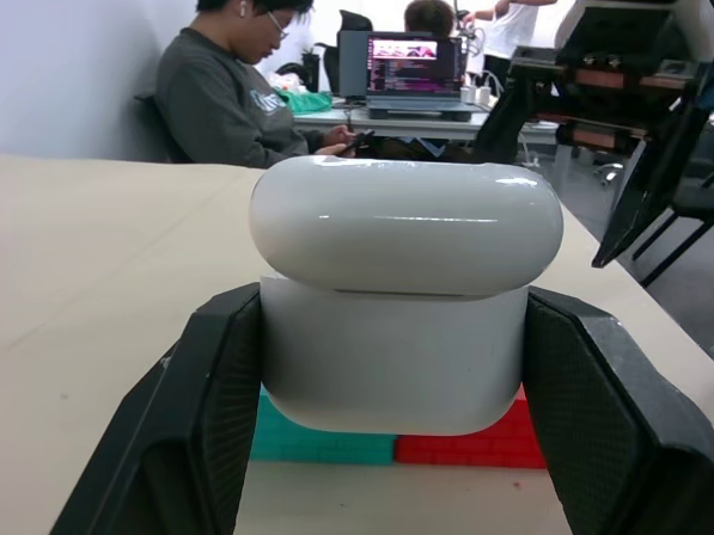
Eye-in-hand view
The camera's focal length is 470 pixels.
Which is closer to the camera if you compare the surface at (x=258, y=159) and the surface at (x=386, y=221)?
The surface at (x=386, y=221) is in front.
the depth at the case near (x=404, y=302)?
It's about 8.1 cm away.
Please tell me the depth of the surface at (x=499, y=104) as seen from the camera.
That's 22.5 cm.
